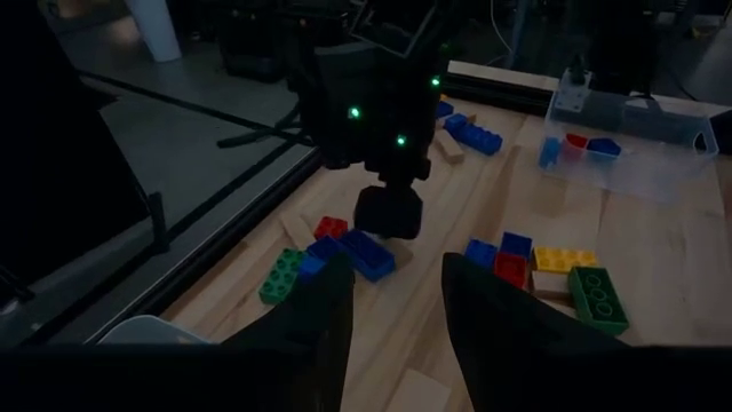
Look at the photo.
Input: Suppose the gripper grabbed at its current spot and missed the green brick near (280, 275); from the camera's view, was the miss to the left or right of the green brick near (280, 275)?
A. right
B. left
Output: A. right
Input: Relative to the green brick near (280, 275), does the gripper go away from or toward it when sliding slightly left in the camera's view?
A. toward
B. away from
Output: A. toward
